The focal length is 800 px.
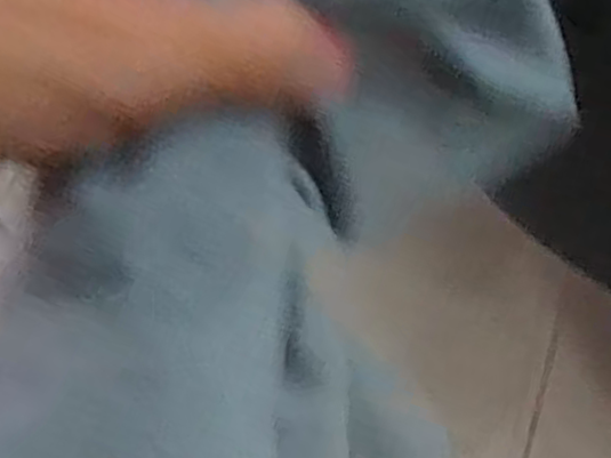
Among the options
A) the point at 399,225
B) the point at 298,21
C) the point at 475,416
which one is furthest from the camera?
the point at 475,416

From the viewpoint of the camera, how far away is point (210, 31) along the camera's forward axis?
14.6cm

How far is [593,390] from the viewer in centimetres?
74.9

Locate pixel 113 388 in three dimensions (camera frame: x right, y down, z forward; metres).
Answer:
(-0.038, 0.032, 0.165)

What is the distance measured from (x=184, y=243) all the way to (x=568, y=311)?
2.189 feet

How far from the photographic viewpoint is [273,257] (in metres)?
0.164

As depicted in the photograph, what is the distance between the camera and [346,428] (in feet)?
0.716

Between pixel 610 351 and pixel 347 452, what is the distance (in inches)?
23.77

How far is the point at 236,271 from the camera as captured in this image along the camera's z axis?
16.1 cm

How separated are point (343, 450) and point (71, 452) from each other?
0.079 meters

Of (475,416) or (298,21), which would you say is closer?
(298,21)

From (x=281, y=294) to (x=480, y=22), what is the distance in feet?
0.226

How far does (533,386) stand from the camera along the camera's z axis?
0.733 meters

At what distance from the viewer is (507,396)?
726 mm

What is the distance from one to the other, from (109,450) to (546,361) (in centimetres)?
64.9

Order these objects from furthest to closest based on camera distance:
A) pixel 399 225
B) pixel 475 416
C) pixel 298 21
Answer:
pixel 475 416 > pixel 399 225 > pixel 298 21

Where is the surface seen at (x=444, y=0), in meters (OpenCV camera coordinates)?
(0.028, -0.045, 0.159)

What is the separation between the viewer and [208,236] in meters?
0.159

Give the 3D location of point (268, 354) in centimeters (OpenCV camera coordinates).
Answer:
(-0.7, 2.7, 17.0)

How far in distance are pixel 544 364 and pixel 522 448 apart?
0.088 metres

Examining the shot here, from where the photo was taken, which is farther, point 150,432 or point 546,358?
point 546,358

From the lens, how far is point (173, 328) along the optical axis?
160 millimetres
